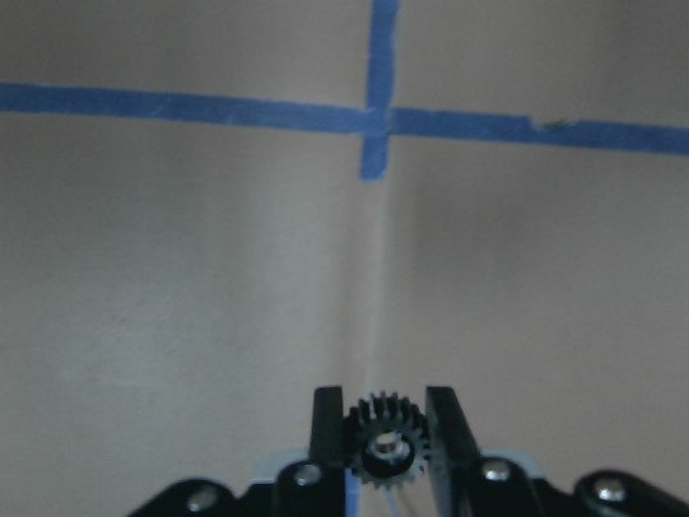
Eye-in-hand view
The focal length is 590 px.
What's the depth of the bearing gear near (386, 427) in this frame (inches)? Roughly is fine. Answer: 5 inches.
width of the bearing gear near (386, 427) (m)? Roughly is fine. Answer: 0.02 metres.
